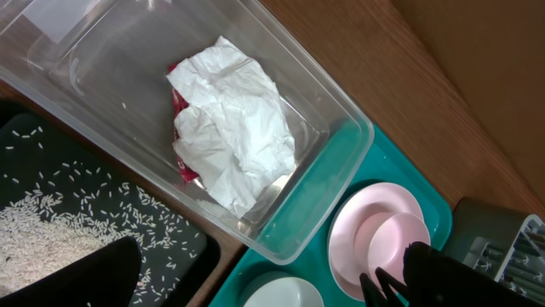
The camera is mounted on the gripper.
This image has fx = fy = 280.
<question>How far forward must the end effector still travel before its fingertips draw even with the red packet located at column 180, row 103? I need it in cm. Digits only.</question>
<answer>21.4</answer>
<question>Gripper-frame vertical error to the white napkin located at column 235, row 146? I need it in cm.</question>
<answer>down: 5.4</answer>
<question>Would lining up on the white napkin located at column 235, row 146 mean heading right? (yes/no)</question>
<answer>no</answer>
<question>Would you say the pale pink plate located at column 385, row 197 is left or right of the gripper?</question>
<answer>right</answer>
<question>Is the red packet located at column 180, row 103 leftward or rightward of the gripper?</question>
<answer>left</answer>
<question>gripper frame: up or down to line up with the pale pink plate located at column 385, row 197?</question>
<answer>down</answer>
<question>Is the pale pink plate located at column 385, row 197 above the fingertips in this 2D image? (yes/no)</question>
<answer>yes</answer>
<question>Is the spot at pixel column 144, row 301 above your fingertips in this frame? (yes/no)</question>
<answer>no</answer>
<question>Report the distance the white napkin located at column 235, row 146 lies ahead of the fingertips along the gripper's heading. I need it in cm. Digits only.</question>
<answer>20.8</answer>
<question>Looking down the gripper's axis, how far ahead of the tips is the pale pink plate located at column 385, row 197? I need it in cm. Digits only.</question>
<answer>29.3</answer>
